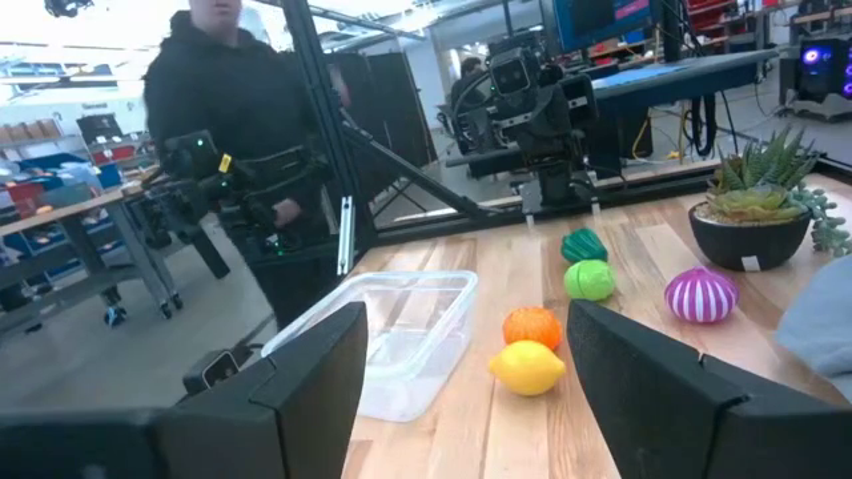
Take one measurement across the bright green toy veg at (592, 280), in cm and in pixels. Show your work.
Actual size ≈ 4.9 cm
Edges: (565, 280), (614, 280)
Size in pixels = 614 − 565 = 49 px
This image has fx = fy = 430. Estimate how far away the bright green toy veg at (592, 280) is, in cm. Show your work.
Distance = focal length × actual size / size in pixels = 430 × 4.9 / 49 = 43.0 cm
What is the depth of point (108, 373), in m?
2.54
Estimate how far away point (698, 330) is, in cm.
37.9
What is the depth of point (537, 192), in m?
0.79
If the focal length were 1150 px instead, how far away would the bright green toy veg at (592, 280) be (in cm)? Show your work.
Distance = focal length × actual size / size in pixels = 1150 × 4.9 / 49 = 115.0 cm
